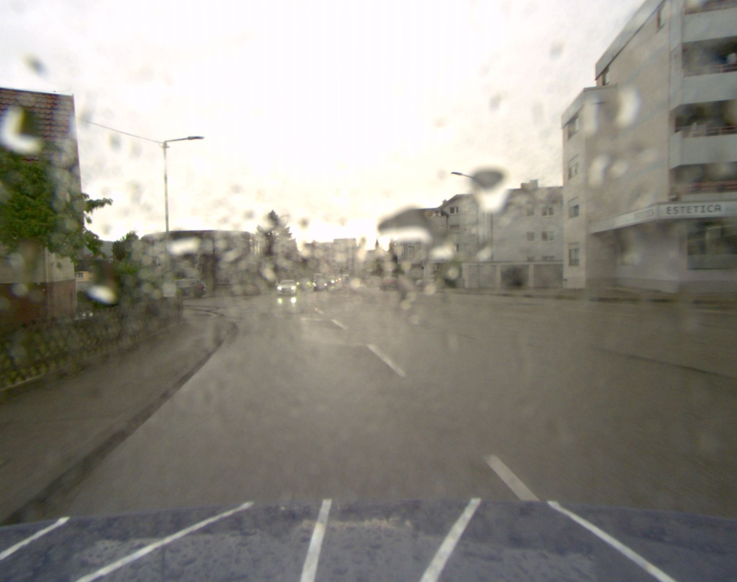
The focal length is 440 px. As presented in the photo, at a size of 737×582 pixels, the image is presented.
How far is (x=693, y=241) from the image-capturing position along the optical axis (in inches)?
862

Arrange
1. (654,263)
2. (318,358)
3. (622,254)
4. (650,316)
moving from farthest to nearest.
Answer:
(622,254) > (654,263) > (650,316) > (318,358)

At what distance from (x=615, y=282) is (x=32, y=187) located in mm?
30059

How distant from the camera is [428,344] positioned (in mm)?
10074

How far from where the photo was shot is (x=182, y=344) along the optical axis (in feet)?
34.4

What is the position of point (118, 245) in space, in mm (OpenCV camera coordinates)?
(-35734, -6404, 59134)

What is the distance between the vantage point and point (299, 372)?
7571mm

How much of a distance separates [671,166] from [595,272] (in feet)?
26.7

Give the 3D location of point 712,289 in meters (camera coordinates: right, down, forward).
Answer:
(15.38, -0.07, 21.51)

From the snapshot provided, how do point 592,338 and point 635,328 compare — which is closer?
point 592,338

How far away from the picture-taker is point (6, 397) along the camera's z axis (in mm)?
5030

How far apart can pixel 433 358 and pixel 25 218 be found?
8.61 meters

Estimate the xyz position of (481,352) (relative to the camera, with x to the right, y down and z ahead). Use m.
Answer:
(2.17, 1.21, 8.99)

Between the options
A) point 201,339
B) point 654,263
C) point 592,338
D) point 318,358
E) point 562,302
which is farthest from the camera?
point 654,263

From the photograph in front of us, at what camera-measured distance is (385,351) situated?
9.29 m

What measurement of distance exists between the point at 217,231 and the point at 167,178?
35.7 metres

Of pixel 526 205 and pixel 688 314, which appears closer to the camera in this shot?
pixel 688 314

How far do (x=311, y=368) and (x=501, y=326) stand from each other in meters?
6.70

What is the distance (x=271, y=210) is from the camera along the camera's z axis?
7215cm

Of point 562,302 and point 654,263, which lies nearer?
point 562,302

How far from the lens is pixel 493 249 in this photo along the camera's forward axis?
161 feet

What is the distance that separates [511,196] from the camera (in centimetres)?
5001

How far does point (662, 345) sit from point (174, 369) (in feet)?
30.8
